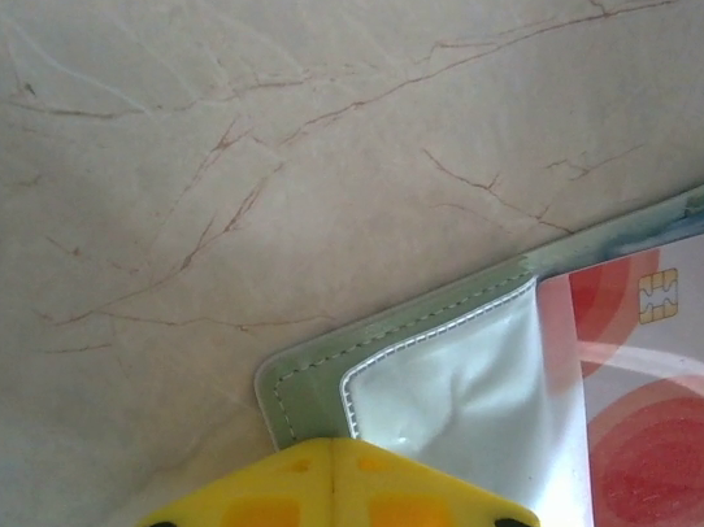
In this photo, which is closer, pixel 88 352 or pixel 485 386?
pixel 88 352

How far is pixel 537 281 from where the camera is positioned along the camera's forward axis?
10.4 centimetres

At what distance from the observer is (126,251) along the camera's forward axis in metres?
0.07

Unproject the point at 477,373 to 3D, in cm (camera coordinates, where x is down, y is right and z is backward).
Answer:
(2.2, 2.5, -10.1)

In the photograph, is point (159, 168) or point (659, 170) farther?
point (659, 170)

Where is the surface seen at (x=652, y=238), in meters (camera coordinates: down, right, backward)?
(-0.006, 0.066, -0.114)

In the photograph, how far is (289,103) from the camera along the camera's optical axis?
7.7cm

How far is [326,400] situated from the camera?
3.49 inches

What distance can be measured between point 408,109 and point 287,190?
0.081 feet

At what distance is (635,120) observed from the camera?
4.27 inches

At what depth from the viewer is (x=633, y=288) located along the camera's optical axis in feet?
0.37

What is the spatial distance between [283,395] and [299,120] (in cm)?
4.5

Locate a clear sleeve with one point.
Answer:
(466, 387)

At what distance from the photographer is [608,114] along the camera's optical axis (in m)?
0.10

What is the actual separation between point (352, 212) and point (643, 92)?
0.07m

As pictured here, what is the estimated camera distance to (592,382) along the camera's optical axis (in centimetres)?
11.5

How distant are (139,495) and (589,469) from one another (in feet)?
0.33

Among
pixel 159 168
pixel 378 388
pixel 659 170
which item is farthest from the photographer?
pixel 659 170
